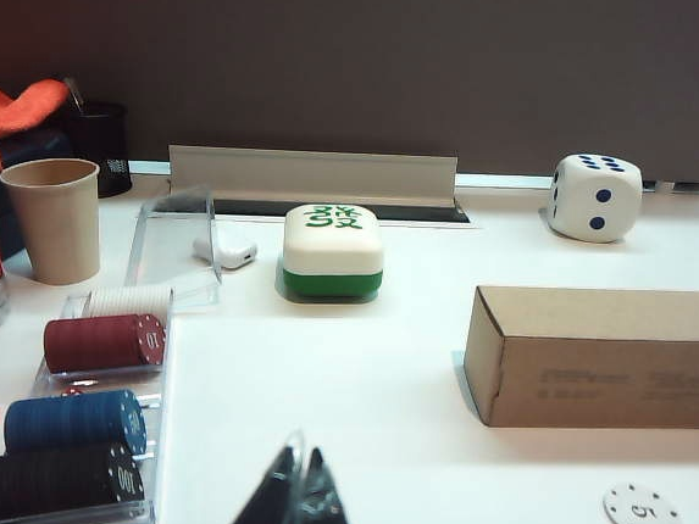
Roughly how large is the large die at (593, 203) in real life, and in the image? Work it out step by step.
True span ≈ 10.0 cm
Endpoints: (587, 240), (602, 156)
Apparent span = √((602 − 587)² + (240 − 156)²) = 85 px
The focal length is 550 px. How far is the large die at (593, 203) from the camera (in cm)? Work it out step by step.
Depth = focal length × true span / apparent span = 550 × 10.0 / 85 = 64.7 cm
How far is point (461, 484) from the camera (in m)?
0.308
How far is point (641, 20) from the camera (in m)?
0.680
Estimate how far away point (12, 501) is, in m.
0.244
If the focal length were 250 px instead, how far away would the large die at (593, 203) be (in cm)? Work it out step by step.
Depth = focal length × true span / apparent span = 250 × 10.0 / 85 = 29.4 cm
